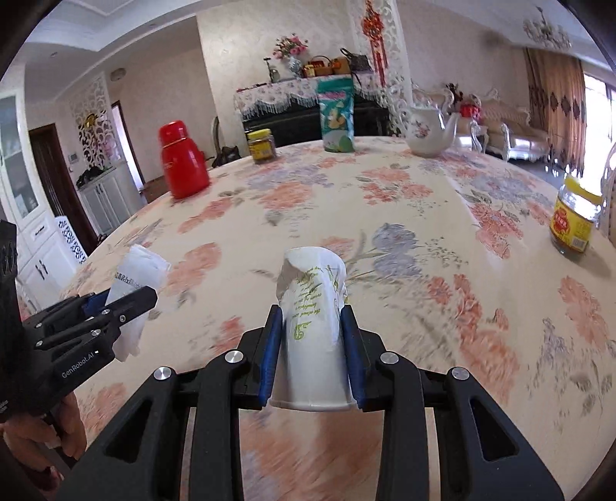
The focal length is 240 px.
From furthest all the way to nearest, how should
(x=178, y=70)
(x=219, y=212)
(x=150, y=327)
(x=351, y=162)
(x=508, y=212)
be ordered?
1. (x=178, y=70)
2. (x=351, y=162)
3. (x=219, y=212)
4. (x=508, y=212)
5. (x=150, y=327)

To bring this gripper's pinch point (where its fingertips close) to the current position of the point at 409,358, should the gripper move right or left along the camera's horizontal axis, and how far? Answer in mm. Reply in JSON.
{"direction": "right", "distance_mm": 79}

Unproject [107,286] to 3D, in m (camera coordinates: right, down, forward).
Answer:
(-0.382, 0.060, 0.323)

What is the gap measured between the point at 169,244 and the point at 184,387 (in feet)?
1.364

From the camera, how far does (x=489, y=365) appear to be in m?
0.137

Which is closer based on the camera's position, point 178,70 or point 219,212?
point 219,212

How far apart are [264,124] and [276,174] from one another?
1776 millimetres

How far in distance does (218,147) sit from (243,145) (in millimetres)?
339

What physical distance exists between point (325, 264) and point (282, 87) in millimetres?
2480

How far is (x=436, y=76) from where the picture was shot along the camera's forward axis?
2342 mm

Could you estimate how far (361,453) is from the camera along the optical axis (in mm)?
114

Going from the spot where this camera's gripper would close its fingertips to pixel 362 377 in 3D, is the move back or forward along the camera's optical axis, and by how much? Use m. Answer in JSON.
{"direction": "back", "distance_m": 0.062}

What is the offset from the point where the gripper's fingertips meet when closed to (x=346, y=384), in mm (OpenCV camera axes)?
(13, 14, -47)

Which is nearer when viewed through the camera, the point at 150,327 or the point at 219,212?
the point at 150,327

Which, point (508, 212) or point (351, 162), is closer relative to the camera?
point (508, 212)

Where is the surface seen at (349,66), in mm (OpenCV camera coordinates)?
(424, -2033, 1939)

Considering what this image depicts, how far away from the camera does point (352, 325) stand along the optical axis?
0.321 feet

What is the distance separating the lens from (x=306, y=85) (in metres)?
1.966

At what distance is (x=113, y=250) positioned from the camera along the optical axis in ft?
1.464

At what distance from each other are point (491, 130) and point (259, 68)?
3249 millimetres

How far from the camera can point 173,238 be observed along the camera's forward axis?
0.416m

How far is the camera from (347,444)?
0.399 ft

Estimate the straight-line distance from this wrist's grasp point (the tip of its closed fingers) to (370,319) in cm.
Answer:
9.6

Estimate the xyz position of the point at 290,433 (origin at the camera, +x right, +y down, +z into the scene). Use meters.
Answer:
(-0.014, 0.127, 0.134)

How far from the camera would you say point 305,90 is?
199.7cm

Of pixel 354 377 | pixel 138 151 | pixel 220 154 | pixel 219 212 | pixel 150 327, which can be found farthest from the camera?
pixel 138 151

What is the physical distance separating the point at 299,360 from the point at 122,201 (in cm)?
346.5
